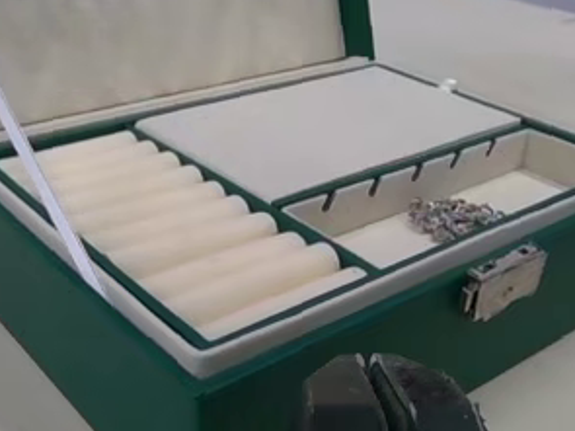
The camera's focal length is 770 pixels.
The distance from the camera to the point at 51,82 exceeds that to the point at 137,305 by 12.7 centimetres.
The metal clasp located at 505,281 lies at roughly 23.7 centimetres from the camera.
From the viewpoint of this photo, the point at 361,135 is 31.9 centimetres away.
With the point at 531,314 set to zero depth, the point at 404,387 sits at -19.2 centimetres.
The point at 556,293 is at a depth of 27.5 centimetres.
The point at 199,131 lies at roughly 31.5 centimetres from the camera.
